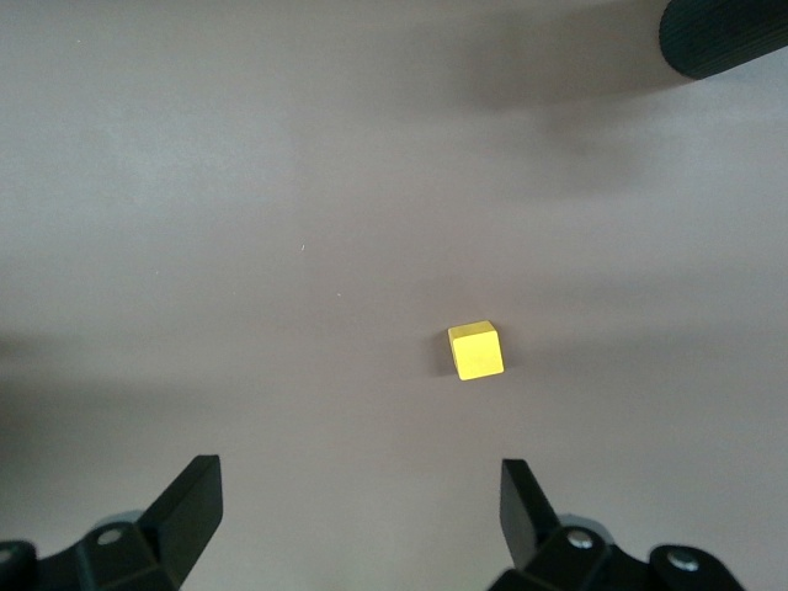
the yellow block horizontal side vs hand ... right
